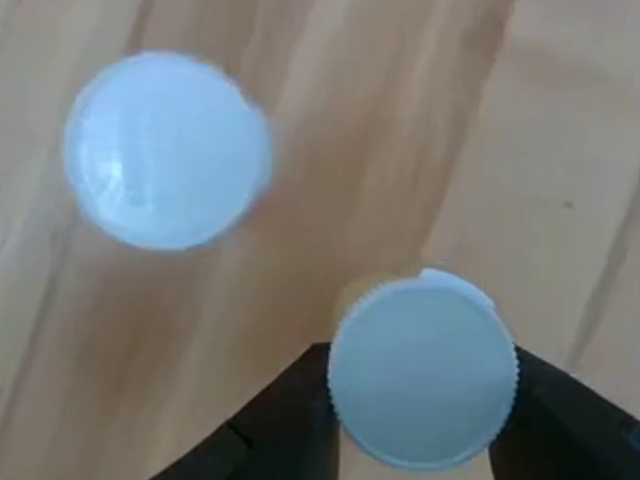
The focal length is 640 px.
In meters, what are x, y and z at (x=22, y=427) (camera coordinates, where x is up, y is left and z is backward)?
(-0.043, 0.068, -0.147)

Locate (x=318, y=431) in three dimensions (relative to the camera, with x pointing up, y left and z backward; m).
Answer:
(-0.023, 0.000, -0.076)

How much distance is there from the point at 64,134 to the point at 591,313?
0.431ft

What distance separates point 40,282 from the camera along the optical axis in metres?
0.146

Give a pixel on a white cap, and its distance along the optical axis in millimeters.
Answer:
(424, 374), 87 millimeters

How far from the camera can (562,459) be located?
0.070 meters

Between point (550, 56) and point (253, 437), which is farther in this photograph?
point (550, 56)

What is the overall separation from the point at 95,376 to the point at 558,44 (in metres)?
0.134

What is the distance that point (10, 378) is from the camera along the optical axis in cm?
14.7

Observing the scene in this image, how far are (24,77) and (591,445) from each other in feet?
0.445

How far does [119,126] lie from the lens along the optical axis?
86 millimetres

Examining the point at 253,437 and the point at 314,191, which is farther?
the point at 314,191

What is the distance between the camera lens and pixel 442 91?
150 millimetres

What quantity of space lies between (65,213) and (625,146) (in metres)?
0.133

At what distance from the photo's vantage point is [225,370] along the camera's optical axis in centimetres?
15.0

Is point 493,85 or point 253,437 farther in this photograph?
point 493,85

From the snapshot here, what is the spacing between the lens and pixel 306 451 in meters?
0.069

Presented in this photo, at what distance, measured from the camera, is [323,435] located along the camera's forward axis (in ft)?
0.258
